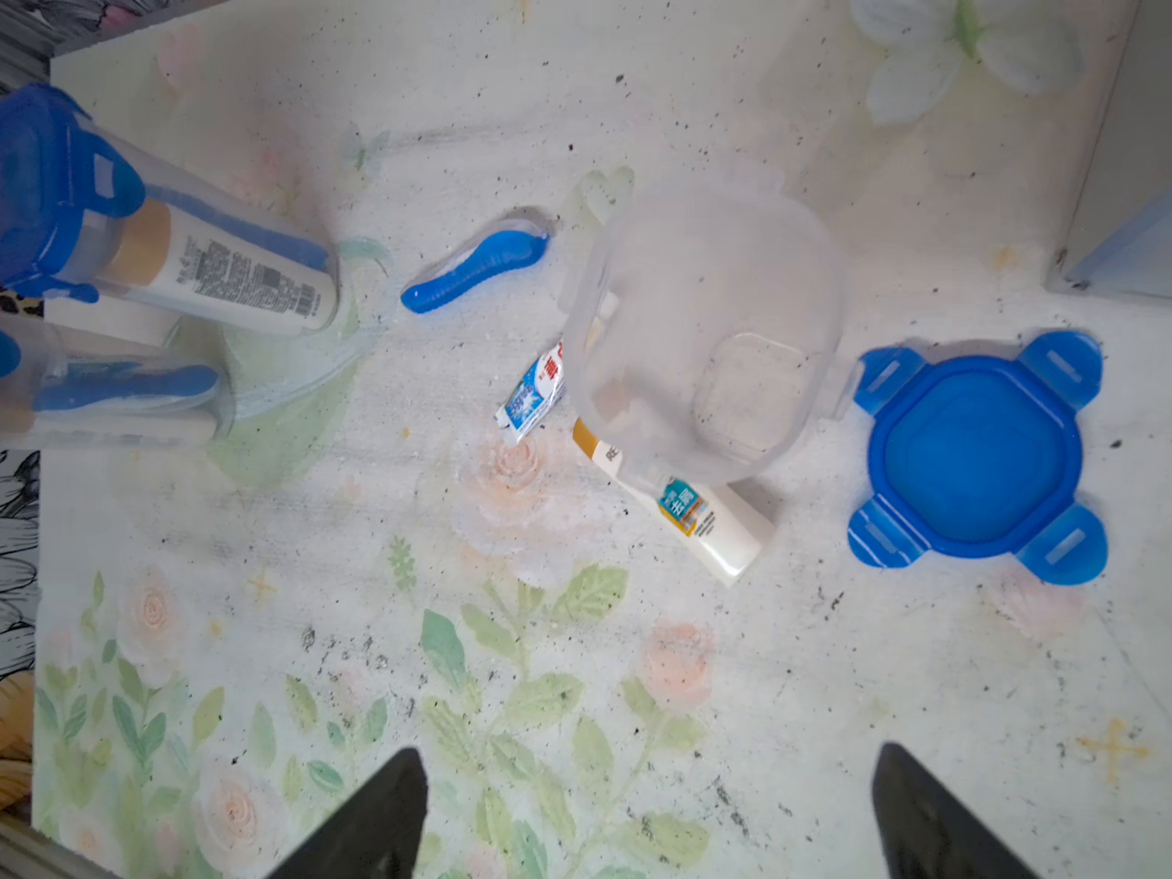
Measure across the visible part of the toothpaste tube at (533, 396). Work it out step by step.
Real size ≈ 5.8 cm
Edge pixels: (504, 433), (562, 360)
Apparent size = √((562 − 504)² + (433 − 360)²) = 93 px
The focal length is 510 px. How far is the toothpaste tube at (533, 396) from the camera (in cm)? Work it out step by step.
Depth = focal length × real size / apparent size = 510 × 5.8 / 93 = 31.8 cm
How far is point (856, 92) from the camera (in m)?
0.258
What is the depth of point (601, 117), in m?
0.303
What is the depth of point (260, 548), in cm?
39.8
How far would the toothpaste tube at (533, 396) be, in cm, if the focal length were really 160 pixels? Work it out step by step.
Depth = focal length × real size / apparent size = 160 × 5.8 / 93 = 10.0 cm
